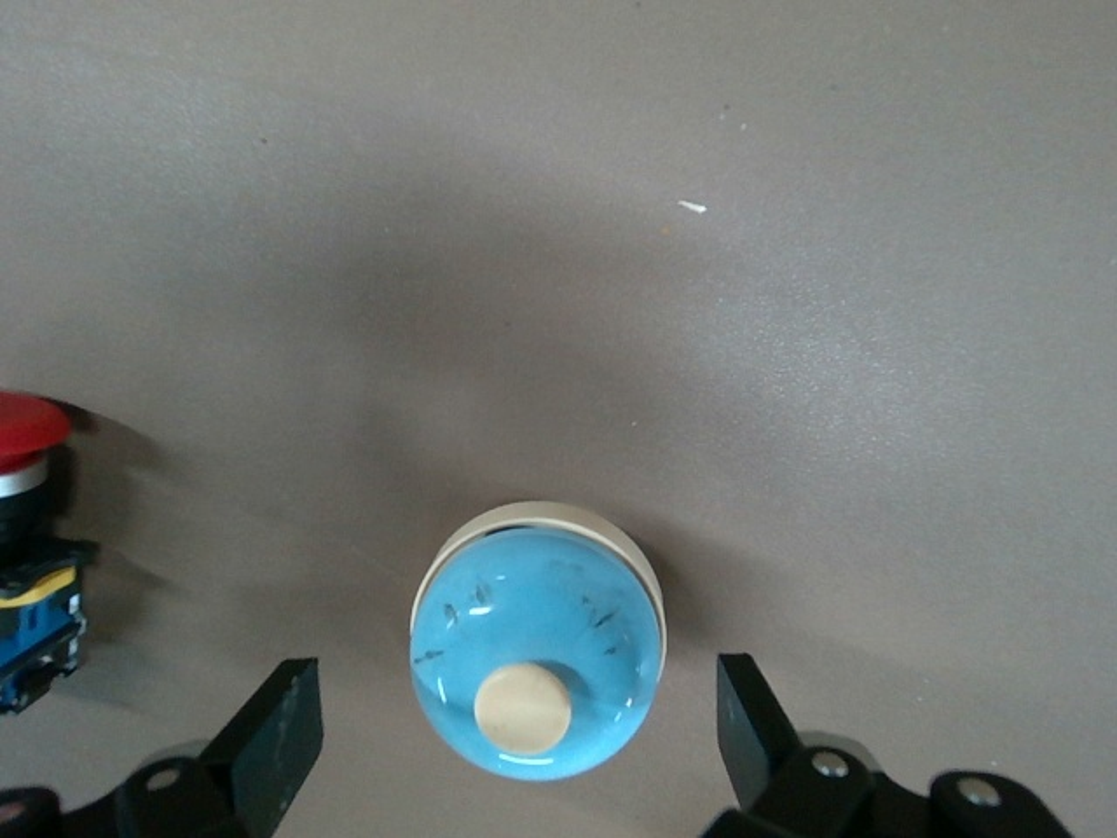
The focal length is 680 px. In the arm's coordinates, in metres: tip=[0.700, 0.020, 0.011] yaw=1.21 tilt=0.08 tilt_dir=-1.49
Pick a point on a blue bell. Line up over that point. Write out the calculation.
Blue bell: at (538, 664)
Where the gripper would land: (517, 667)
Gap right in the image ≈ 0.007 m
Gap up in the image ≈ 0.012 m
Image right, in the arm's axes = (cos(yaw), sin(yaw)) = (cos(1.21), sin(1.21)) = (0.353, 0.936)
Image up, in the arm's axes = (-sin(yaw), cos(yaw)) = (-0.936, 0.353)
Move = gap right · image right + gap up · image up = 0.007 · (0.353, 0.936) + 0.012 · (-0.936, 0.353) = (-0.009, 0.011) m
Target = tip + move = (0.700, 0.020) + (-0.009, 0.011) = (0.691, 0.031) m
Distance to move = √((-0.009)² + 0.011²) = 0.014 m
Already lined up (within 0.02 m)? 0.014 < 0.02, so yes
